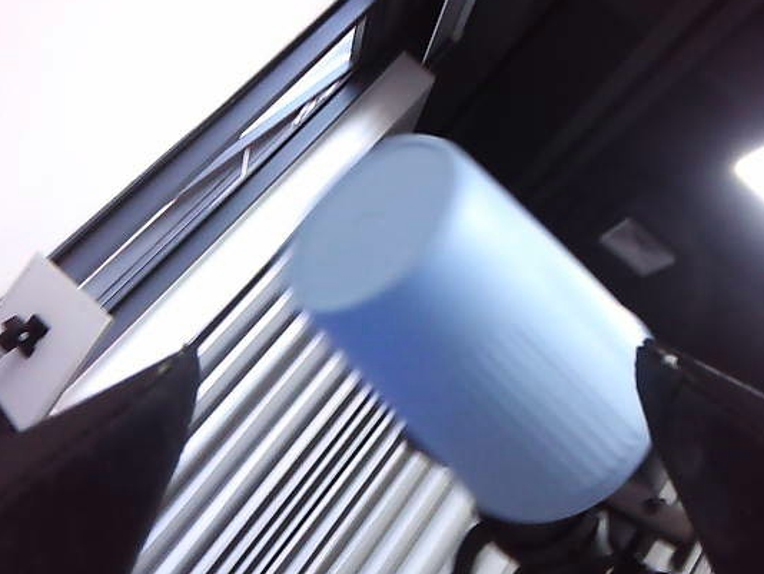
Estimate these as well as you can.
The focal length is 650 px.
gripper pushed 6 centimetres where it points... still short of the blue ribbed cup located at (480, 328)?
No.
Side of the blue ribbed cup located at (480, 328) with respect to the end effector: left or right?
Relative to my fingers, the blue ribbed cup located at (480, 328) is on my right.
